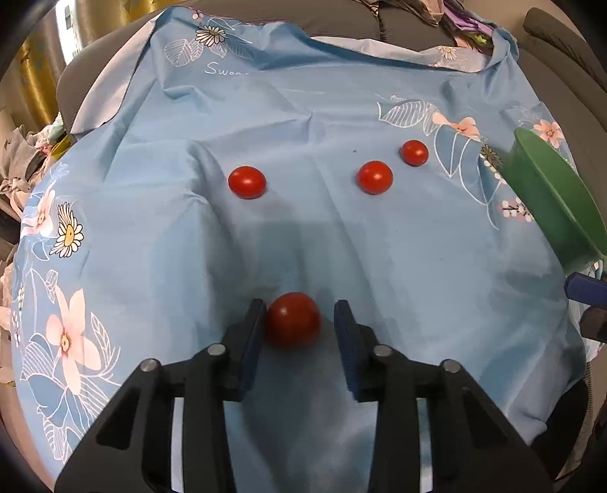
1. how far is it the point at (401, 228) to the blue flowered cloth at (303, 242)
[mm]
Around 79 mm.
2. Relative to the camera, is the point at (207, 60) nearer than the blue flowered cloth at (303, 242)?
No.
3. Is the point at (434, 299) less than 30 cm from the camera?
Yes.
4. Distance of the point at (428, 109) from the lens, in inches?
Roughly 8.9 in.
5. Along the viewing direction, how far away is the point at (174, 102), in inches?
The camera is 10.1 in from the point at (174, 102).
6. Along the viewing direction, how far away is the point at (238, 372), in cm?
Estimated at 6.8 cm.
